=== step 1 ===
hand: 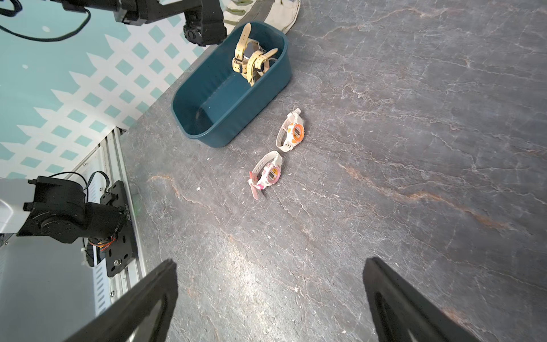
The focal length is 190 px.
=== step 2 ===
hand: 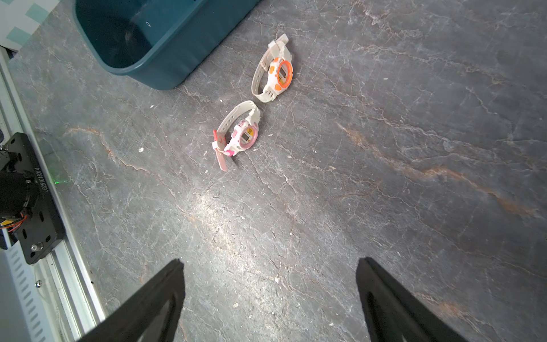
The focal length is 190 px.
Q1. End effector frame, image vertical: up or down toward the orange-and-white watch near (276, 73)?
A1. That's a move up.

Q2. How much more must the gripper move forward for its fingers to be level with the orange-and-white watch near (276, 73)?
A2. 15.6 centimetres from the fingertips.

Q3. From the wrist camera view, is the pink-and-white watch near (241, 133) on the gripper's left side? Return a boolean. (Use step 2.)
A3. True

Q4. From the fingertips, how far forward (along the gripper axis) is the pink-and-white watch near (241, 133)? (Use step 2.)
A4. The pink-and-white watch near (241, 133): 13.1 centimetres.

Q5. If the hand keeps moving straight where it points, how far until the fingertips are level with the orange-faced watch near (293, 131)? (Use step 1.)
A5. 23.0 centimetres more.

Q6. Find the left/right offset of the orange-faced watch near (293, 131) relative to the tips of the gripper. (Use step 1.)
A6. Estimate: 3.5 centimetres right.

